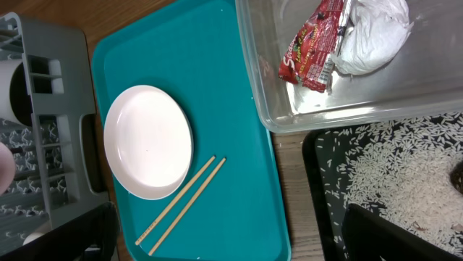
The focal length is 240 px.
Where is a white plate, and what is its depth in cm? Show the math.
Location: (148, 140)
Edges: (148, 85), (148, 199)
Size in the image = 199 − 85 = 114 px
Actual size ≈ 19.0 cm
Depth = focal length × actual size ÷ size in the image = 240 × 19.0 ÷ 114 = 40.0 cm
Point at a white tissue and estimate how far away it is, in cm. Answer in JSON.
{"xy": [373, 43], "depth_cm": 22.5}
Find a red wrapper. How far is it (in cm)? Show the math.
Location: (306, 66)
Edges: (296, 35), (335, 47)
Size in the image = √((335 − 296)² + (47 − 35)²) = 41 px
Actual size ≈ 4.4 cm
Depth = focal length × actual size ÷ size in the image = 240 × 4.4 ÷ 41 = 25.8 cm
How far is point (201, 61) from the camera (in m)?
0.35
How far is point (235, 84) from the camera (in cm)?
33.4
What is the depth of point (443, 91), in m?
0.24
